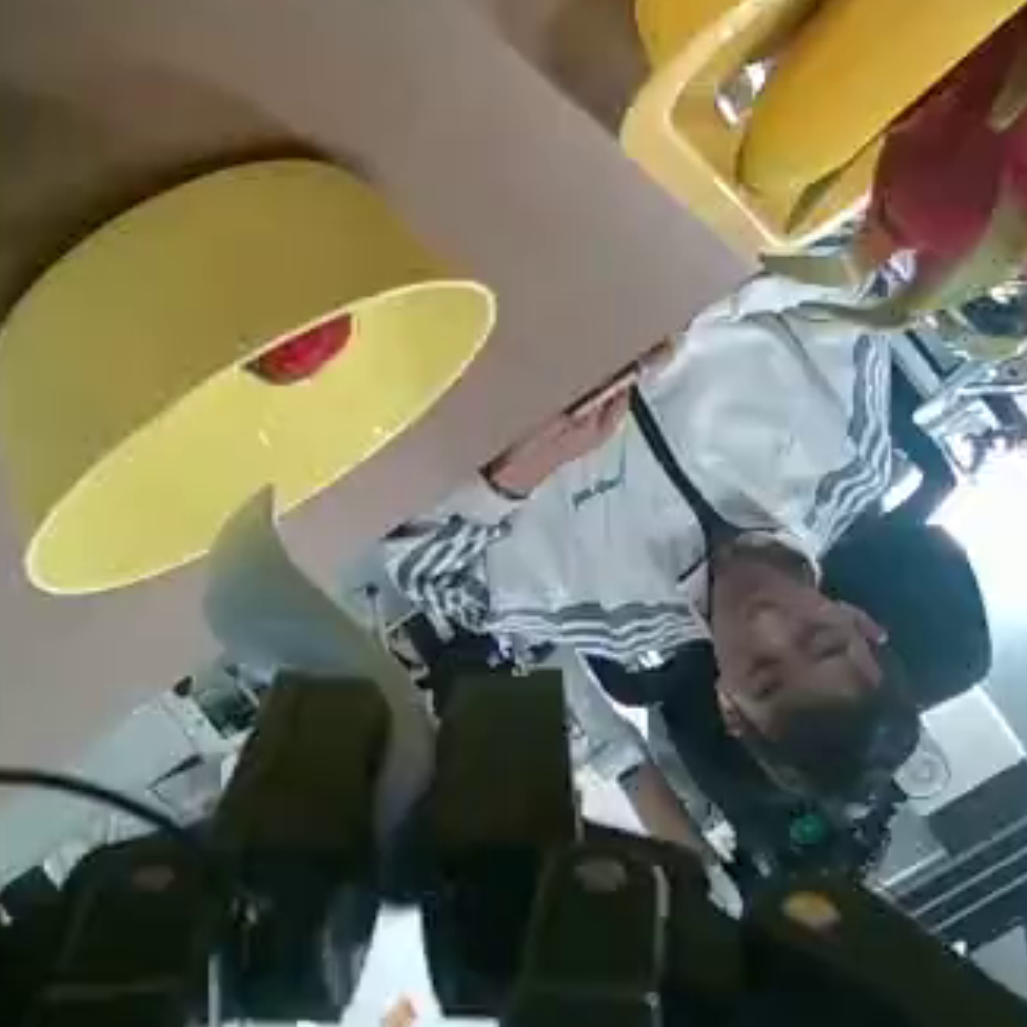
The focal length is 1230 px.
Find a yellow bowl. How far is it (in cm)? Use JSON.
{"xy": [140, 431], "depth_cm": 22.1}
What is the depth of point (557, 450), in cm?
125.6
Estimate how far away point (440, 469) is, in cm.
62.3
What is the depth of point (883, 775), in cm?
123.9
